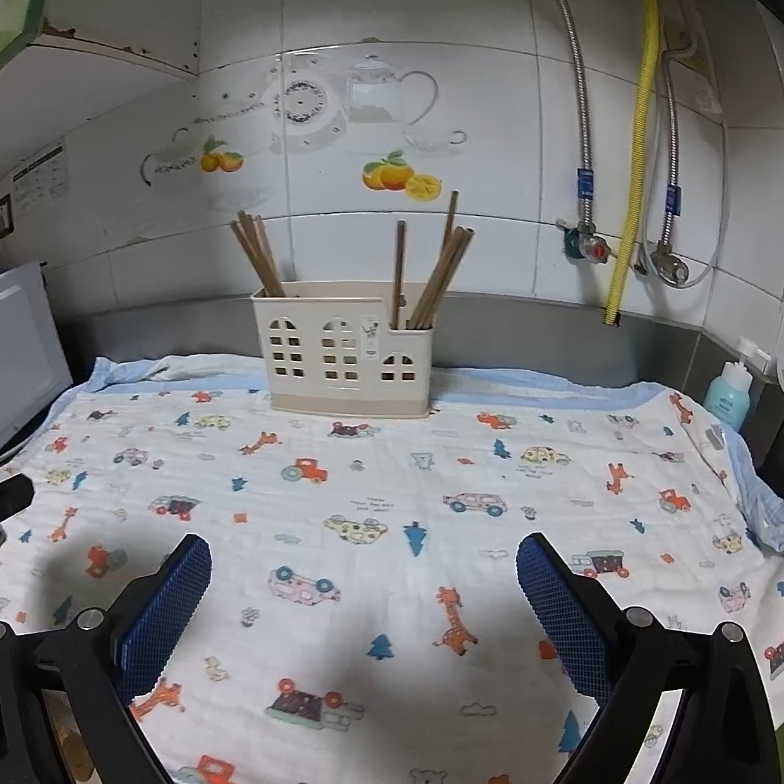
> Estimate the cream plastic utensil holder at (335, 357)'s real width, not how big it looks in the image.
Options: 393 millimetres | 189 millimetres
189 millimetres
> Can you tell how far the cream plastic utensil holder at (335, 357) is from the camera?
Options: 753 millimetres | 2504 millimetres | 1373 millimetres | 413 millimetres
413 millimetres
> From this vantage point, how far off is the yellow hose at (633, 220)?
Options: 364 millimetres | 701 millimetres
364 millimetres
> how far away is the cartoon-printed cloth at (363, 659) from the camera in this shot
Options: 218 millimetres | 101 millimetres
218 millimetres
